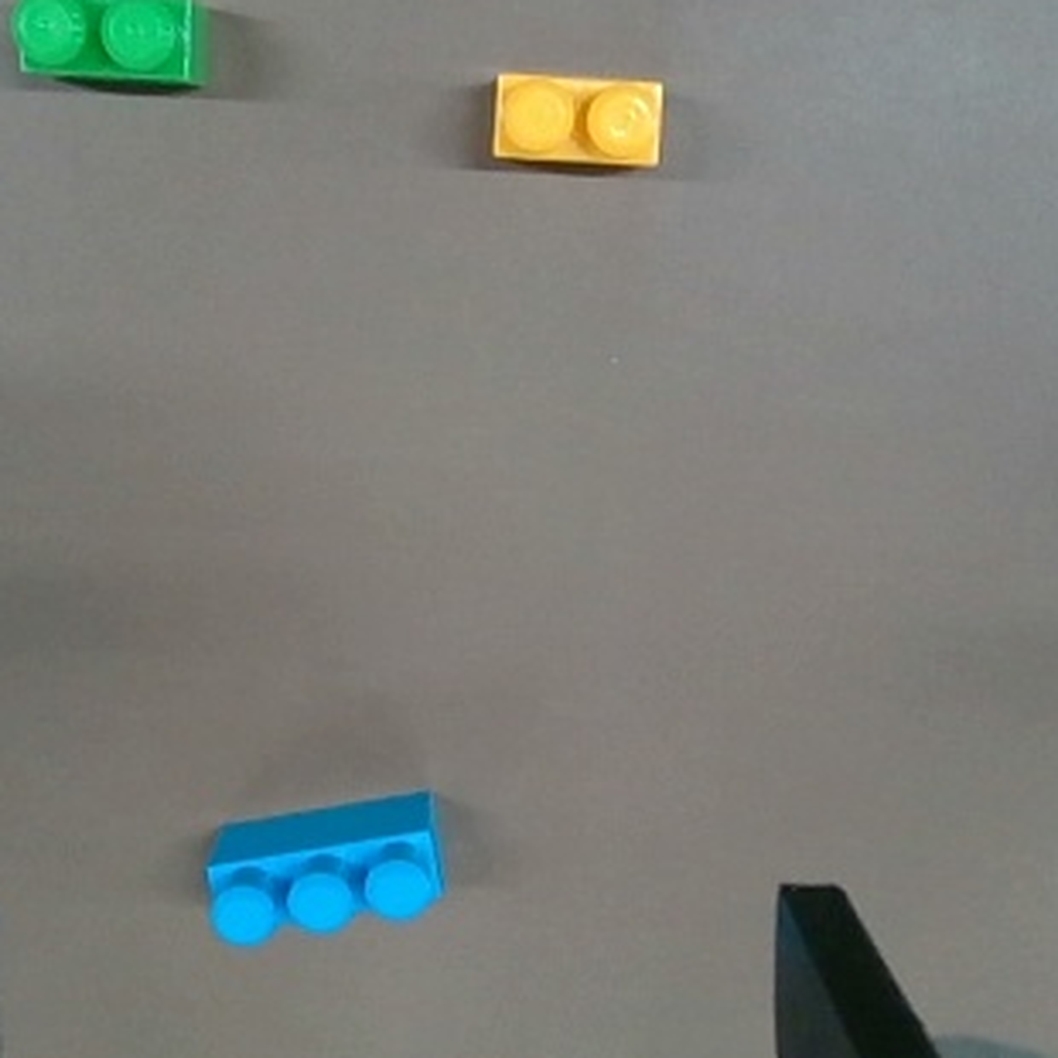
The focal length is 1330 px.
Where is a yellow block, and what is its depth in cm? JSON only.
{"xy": [551, 117], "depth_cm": 49.0}
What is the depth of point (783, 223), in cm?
54.1
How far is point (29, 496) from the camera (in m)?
0.554
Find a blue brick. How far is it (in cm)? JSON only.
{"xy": [315, 868], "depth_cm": 55.0}
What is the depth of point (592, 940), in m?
0.597
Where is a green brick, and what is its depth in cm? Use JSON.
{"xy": [134, 39], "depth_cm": 47.8}
